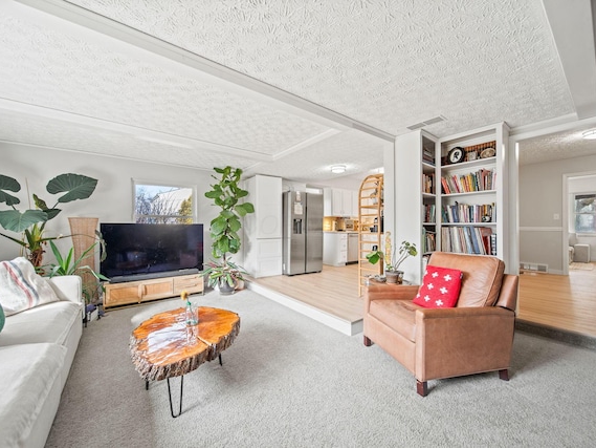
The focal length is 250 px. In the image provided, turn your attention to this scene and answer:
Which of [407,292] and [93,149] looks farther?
[93,149]

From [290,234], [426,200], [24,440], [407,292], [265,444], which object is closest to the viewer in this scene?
[24,440]

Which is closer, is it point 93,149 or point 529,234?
point 93,149

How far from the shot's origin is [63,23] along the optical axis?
1320mm

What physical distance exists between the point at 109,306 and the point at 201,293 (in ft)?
4.27

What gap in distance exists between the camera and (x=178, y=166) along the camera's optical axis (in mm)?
4556

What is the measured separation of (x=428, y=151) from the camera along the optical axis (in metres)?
3.37

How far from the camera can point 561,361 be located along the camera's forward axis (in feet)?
7.18

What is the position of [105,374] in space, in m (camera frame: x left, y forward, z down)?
(1.56, 1.93, 1.21)

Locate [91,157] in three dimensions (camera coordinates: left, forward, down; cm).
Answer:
(331, 380, -106)

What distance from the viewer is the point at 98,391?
1718 millimetres

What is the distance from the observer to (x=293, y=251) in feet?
17.4

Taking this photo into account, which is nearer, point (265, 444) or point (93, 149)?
point (265, 444)

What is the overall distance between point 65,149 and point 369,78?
173 inches

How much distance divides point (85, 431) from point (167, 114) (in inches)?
107

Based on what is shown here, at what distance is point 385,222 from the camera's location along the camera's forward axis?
3487mm

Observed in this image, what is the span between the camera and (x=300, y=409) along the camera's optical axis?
1583mm

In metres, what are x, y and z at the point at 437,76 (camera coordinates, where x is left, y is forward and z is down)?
(-1.09, 1.96, -1.16)

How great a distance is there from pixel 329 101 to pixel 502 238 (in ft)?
8.01

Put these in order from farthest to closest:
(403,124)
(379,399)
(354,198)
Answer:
1. (354,198)
2. (403,124)
3. (379,399)

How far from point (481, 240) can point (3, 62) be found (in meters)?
4.73

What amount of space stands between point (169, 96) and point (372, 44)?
1.81m

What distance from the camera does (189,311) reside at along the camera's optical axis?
1.98 meters
